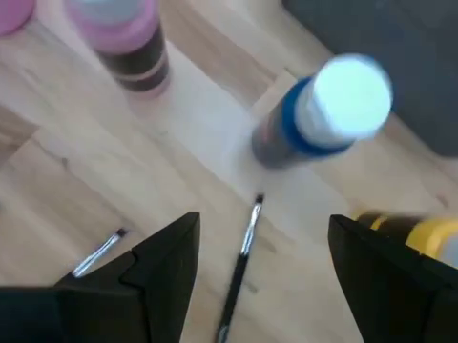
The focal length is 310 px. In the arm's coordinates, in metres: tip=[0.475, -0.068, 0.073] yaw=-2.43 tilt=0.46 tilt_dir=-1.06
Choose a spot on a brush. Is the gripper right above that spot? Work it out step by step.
Brush: at (241, 252)
Where the gripper would land: (240, 215)
Error right in the image ~ 0.001 m
Error up in the image ~ -0.023 m
Image right, in the arm's axes = (cos(yaw), sin(yaw)) = (cos(-2.43), sin(-2.43)) = (-0.757, -0.653)
Image up, in the arm's axes = (-sin(yaw), cos(yaw)) = (0.653, -0.757)
Move = error right * image right + error up * image up = 0.001 * (-0.757, -0.653) + (-0.023) * (0.653, -0.757) = (-0.016, 0.017) m
Goal = tip + move = (0.475, -0.068) + (-0.016, 0.017) = (0.459, -0.051) m
Distance to move = sqrt((-0.016)**2 + 0.017**2) = 0.023 m
Lined up (within 0.02 m)? 0.023 >= 0.02, so no
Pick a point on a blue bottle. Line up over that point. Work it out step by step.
Blue bottle: at (319, 113)
Where the gripper would land: (240, 215)
Error right in the image ~ 0.014 m
Error up in the image ~ 0.037 m
Image right, in the arm's axes = (cos(yaw), sin(yaw)) = (cos(-2.43), sin(-2.43)) = (-0.757, -0.653)
Image up, in the arm's axes = (-sin(yaw), cos(yaw)) = (0.653, -0.757)
Move = error right * image right + error up * image up = 0.014 * (-0.757, -0.653) + 0.037 * (0.653, -0.757) = (0.014, -0.037) m
Goal = tip + move = (0.475, -0.068) + (0.014, -0.037) = (0.489, -0.105) m
Distance to move = sqrt(0.014**2 + (-0.037)**2) = 0.040 m
Lined up before the move (within 0.02 m)? 0.040 >= 0.02, so no
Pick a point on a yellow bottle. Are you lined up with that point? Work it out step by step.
Yellow bottle: at (456, 242)
Where the gripper would land: (240, 215)
Error right in the image ~ 0.078 m
Error up in the image ~ -0.008 m
Image right, in the arm's axes = (cos(yaw), sin(yaw)) = (cos(-2.43), sin(-2.43)) = (-0.757, -0.653)
Image up, in the arm's axes = (-sin(yaw), cos(yaw)) = (0.653, -0.757)
Move = error right * image right + error up * image up = 0.078 * (-0.757, -0.653) + (-0.008) * (0.653, -0.757) = (-0.064, -0.045) m
Goal = tip + move = (0.475, -0.068) + (-0.064, -0.045) = (0.411, -0.113) m
Distance to move = sqrt((-0.064)**2 + (-0.045)**2) = 0.078 m
Lined up (within 0.02 m)? 0.078 >= 0.02, so no
